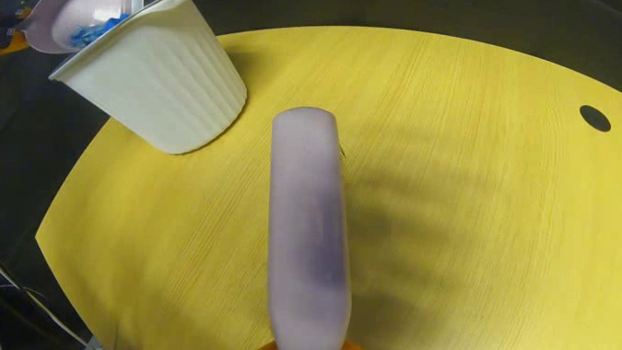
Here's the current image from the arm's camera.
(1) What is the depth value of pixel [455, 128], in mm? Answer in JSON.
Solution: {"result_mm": 290}
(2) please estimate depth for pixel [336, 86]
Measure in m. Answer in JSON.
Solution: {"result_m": 0.370}
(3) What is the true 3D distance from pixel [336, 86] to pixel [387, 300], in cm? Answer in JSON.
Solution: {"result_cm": 29.4}
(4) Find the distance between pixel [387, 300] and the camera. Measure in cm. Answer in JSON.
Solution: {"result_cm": 22.0}
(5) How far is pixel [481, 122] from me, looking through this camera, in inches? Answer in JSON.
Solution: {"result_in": 11.2}
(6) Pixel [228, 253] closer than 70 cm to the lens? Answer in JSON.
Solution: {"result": true}
